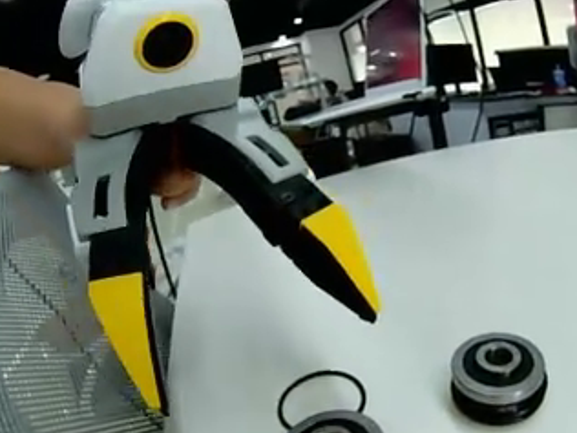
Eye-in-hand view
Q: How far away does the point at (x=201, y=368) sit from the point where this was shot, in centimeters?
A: ~22.1 cm
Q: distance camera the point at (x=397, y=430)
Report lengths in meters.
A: ~0.139 m
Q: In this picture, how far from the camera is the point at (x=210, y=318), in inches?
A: ~11.0 in
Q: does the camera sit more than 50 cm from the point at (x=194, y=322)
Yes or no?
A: No
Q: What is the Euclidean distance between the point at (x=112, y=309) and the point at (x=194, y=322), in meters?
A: ~0.161 m
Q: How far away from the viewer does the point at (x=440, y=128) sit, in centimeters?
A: ~81.6 cm
